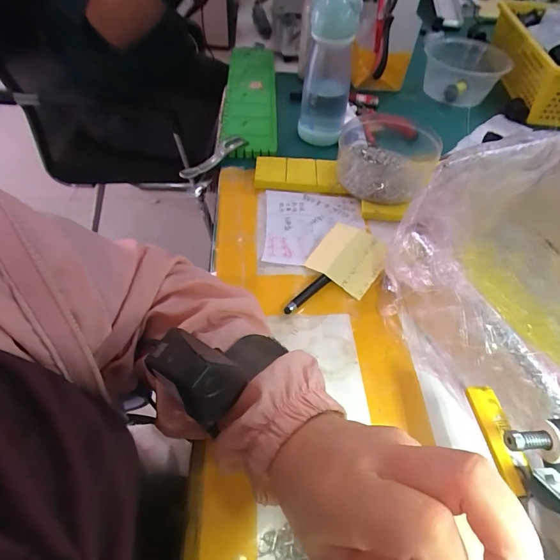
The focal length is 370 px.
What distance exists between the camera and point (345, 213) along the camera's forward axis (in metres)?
0.461

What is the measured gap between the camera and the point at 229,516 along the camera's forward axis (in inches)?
9.99

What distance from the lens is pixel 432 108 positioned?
72.1 centimetres

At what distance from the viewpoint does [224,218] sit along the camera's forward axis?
0.471 meters

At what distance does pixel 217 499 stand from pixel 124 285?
0.171 metres

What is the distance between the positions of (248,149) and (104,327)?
38.5cm

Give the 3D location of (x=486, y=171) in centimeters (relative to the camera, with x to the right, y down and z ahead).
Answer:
(17.2, -9.1, 30.5)

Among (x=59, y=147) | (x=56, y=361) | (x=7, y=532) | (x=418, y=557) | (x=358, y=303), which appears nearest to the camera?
(x=418, y=557)

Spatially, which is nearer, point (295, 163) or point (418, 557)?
point (418, 557)

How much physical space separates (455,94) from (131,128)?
0.924 metres

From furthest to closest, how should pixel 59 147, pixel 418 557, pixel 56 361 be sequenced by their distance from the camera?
pixel 59 147 → pixel 56 361 → pixel 418 557

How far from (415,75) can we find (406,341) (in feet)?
1.967

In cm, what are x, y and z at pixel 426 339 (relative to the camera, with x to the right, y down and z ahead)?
(12.8, 5.3, 32.2)

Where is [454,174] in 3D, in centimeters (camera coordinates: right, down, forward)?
(13.7, -8.3, 28.6)

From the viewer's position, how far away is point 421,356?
32.6 cm

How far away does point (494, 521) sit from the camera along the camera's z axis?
0.355 ft

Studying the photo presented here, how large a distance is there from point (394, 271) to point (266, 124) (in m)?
0.389

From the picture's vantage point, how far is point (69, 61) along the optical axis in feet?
3.469

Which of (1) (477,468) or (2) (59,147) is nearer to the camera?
(1) (477,468)

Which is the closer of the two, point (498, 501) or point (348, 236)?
point (498, 501)

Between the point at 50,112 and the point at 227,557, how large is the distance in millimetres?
1405

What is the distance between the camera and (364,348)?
34.7cm

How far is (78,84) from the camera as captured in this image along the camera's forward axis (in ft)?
3.641
